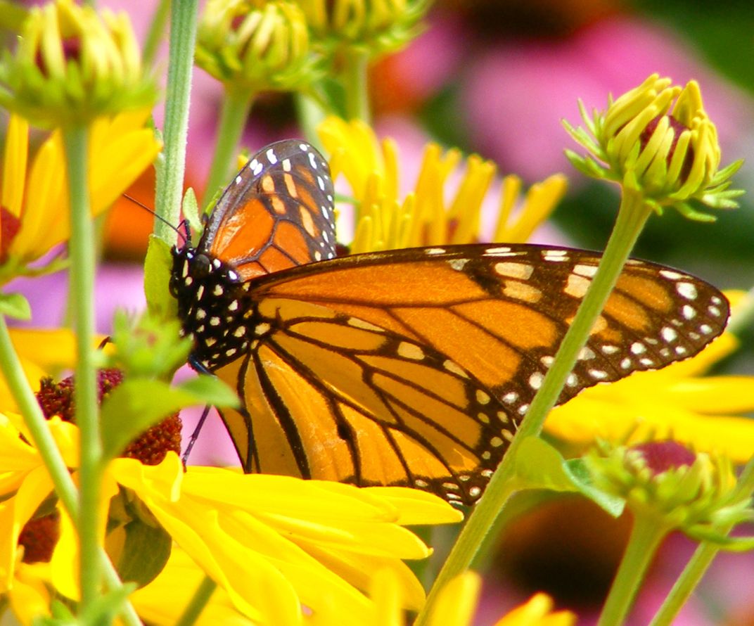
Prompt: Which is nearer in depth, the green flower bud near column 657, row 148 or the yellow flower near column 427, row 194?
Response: The green flower bud

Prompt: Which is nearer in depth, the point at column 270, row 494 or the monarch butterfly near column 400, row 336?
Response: The point at column 270, row 494

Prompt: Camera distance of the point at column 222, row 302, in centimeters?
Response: 22.8 centimeters

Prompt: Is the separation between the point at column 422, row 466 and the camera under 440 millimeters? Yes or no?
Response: Yes

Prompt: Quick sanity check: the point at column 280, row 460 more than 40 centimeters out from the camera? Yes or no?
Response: No

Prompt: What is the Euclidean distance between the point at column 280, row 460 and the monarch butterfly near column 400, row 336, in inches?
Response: 0.8 inches

